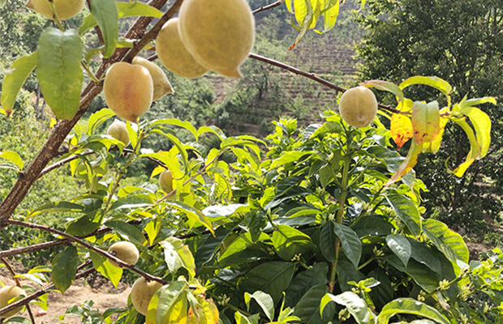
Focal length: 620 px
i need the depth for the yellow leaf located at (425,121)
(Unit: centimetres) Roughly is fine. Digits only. 63
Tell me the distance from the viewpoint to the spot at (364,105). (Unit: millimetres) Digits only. 709
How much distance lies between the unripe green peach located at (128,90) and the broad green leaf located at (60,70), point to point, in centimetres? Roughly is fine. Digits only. 7
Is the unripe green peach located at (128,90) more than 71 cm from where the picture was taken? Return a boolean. false
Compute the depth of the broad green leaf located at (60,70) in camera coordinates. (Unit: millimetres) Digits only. 485
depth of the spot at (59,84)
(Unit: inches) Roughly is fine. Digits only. 19
